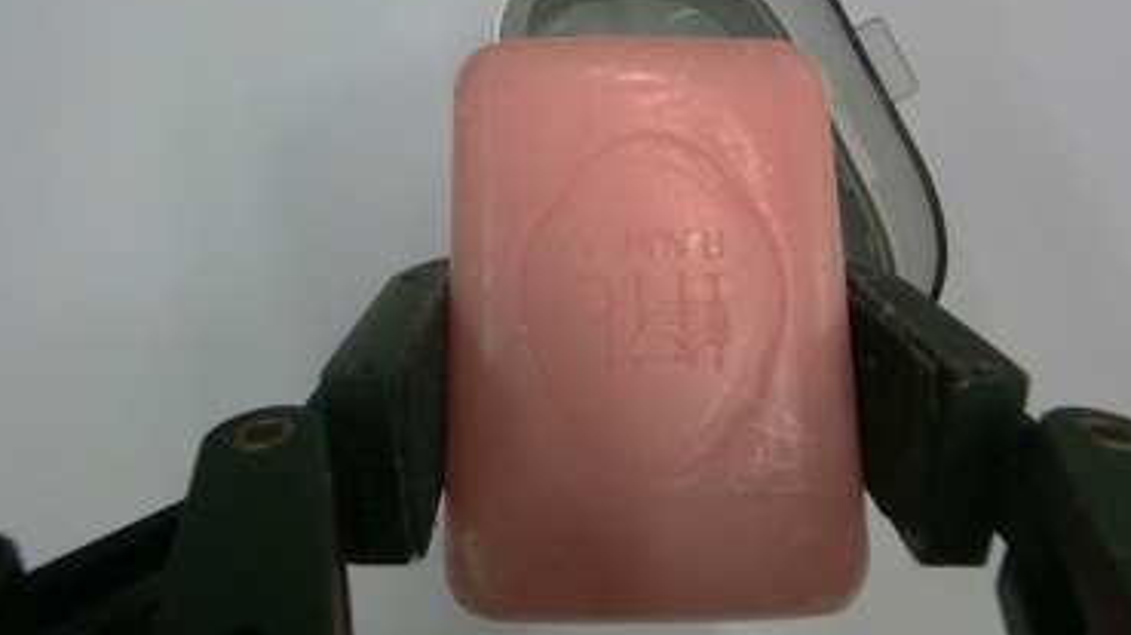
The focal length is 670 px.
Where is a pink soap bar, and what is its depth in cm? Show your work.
Position in the image: (654, 483)
Opposite edges: (452, 329), (847, 329)
Apparent span = 847 - 452 = 395 px
Physical span ≈ 5.1 cm
Depth = focal length × physical span / apparent span = 670 × 5.1 / 395 = 8.7 cm
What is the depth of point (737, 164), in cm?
8.8
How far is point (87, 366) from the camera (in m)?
0.197
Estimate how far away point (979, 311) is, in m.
0.198
